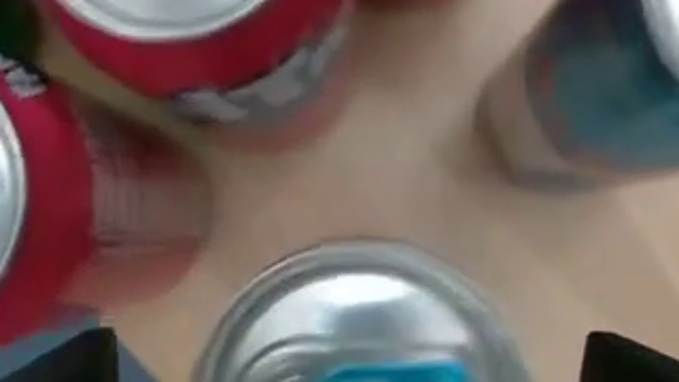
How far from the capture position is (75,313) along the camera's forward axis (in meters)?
0.153

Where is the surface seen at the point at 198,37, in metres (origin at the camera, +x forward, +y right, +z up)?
(0.121, -0.025, 0.027)

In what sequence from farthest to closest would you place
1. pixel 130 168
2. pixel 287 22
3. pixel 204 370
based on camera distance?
pixel 130 168, pixel 287 22, pixel 204 370

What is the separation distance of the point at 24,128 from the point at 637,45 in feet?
0.340

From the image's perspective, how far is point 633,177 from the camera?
0.159 metres

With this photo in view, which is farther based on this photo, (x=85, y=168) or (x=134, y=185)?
(x=134, y=185)

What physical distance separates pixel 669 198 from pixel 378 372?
170mm

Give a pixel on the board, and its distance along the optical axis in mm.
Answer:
[669,264], 229 mm

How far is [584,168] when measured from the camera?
0.171 meters

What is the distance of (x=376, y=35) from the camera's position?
23.7cm

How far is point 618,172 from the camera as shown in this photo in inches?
6.35

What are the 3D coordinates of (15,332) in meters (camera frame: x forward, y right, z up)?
(0.131, -0.065, -0.028)

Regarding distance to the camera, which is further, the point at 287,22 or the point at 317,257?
the point at 287,22

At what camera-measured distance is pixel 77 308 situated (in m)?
0.151

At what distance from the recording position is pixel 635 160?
14.1 cm

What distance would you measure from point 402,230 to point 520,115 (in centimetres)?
6.4

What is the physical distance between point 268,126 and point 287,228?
0.057 m

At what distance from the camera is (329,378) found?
0.096 m
